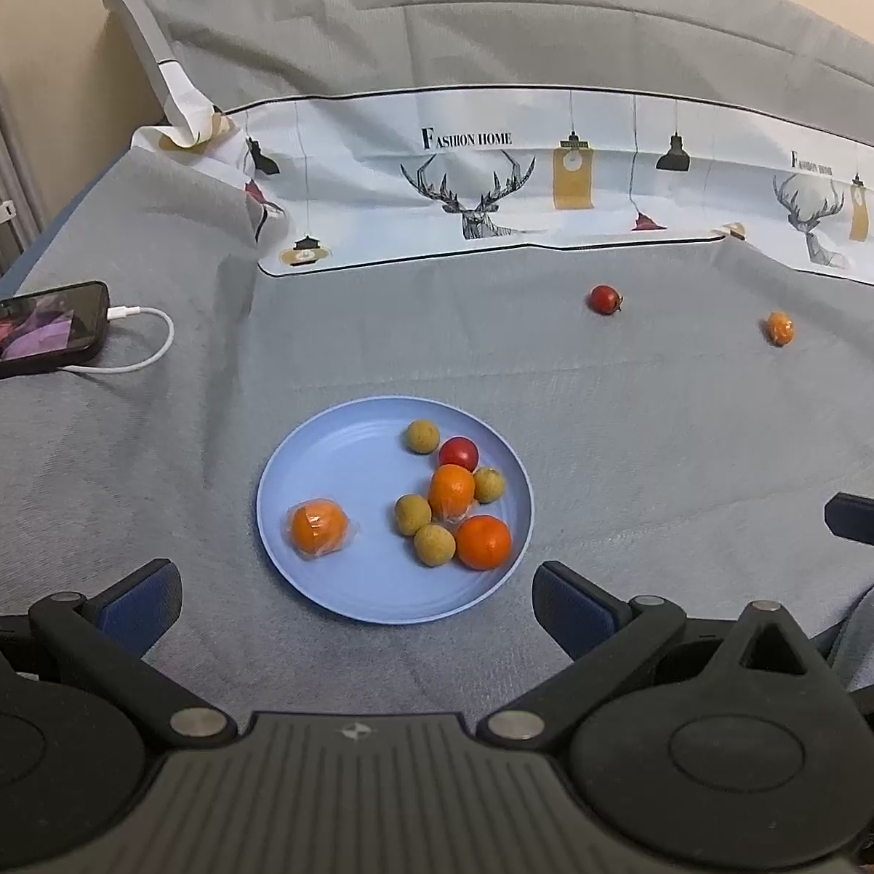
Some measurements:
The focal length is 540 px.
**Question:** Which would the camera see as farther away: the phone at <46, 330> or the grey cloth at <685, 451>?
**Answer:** The grey cloth

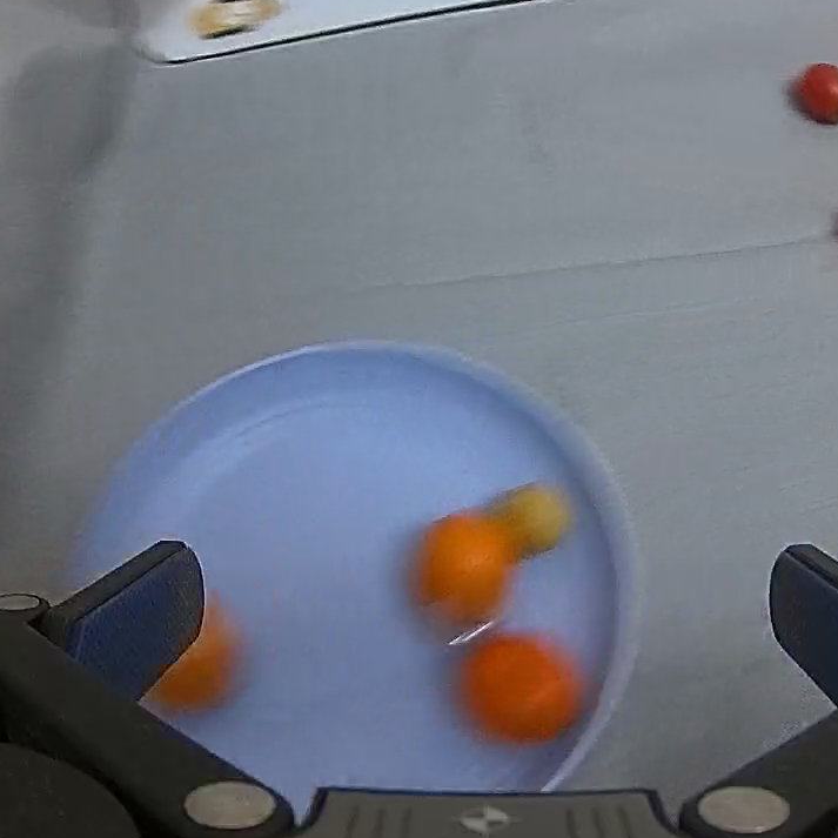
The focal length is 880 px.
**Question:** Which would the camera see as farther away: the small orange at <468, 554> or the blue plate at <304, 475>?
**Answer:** The blue plate

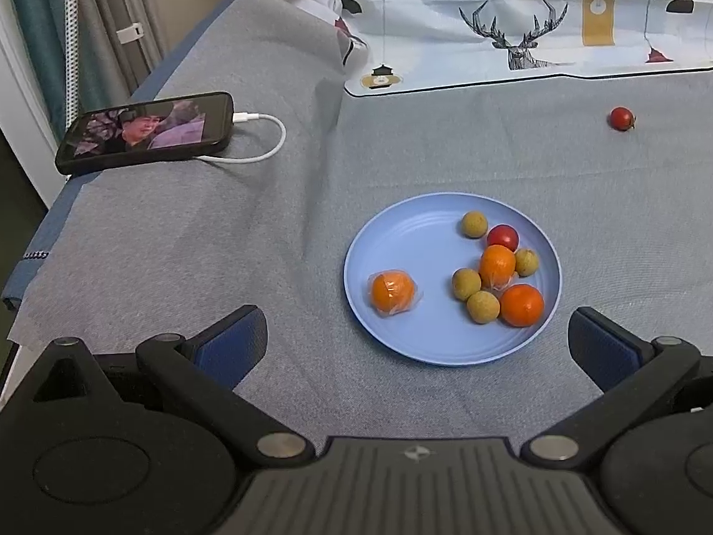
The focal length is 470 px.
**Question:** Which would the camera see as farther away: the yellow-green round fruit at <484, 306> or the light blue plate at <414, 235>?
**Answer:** The light blue plate

